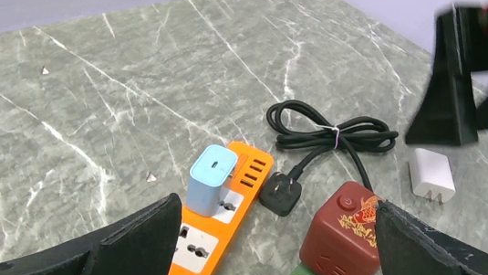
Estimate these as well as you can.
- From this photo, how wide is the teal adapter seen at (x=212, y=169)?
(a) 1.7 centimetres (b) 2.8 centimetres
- (b)
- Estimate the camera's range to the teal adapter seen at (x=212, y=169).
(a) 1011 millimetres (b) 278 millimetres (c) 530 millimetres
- (b)
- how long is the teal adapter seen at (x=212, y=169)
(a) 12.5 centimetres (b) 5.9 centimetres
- (b)
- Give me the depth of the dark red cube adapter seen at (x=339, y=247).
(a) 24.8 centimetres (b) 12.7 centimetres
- (a)
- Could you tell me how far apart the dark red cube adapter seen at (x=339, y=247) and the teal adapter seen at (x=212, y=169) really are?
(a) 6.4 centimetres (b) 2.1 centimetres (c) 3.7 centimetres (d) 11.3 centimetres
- (d)
